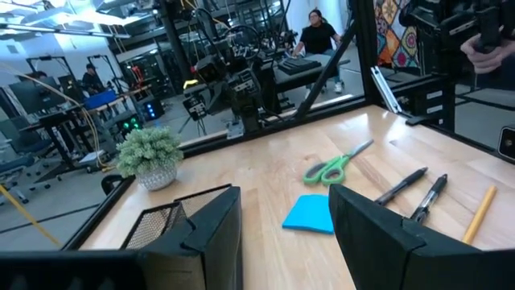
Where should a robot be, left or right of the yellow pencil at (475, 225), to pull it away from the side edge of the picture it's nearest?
left

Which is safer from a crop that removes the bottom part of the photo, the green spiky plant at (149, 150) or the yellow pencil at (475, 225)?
the green spiky plant

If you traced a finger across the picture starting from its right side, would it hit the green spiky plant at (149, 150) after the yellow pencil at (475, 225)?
yes

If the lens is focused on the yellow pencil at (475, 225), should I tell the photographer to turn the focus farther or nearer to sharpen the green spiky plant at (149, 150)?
farther

